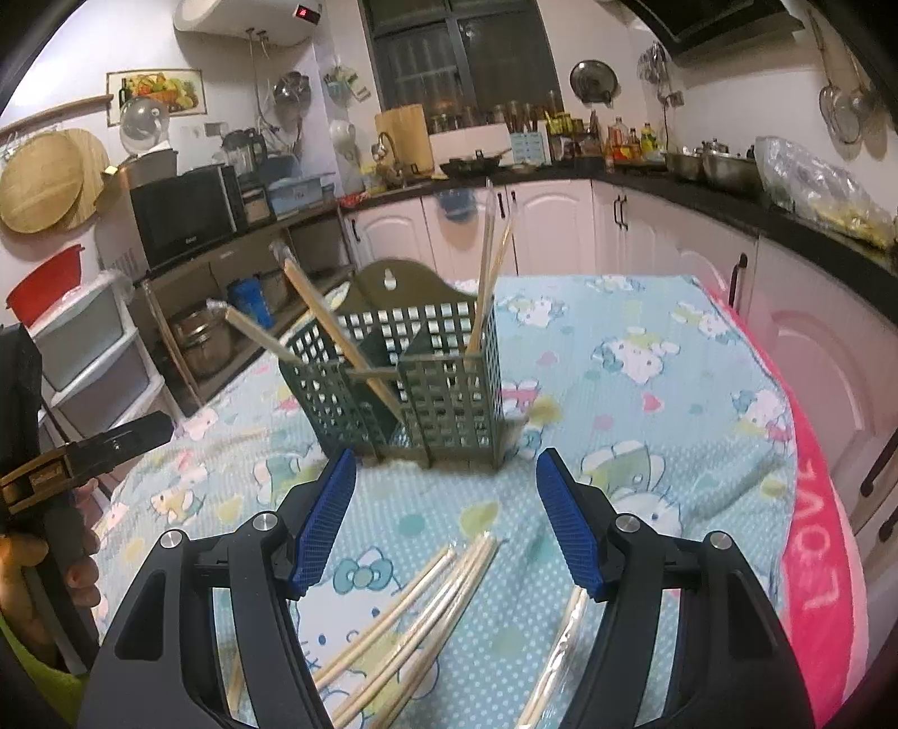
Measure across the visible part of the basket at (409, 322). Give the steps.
Real size ≈ 17.2 cm
Edge pixels: (389, 456), (395, 259)
Size in the image = √((395 − 389)² + (456 − 259)²) = 197 px
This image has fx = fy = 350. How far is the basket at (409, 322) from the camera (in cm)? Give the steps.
Depth = focal length × real size ÷ size in the image = 350 × 17.2 ÷ 197 = 30.6 cm
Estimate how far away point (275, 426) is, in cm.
37.2
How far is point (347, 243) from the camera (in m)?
1.663
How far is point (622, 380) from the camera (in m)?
0.331
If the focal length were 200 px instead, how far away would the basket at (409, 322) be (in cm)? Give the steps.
Depth = focal length × real size ÷ size in the image = 200 × 17.2 ÷ 197 = 17.5 cm
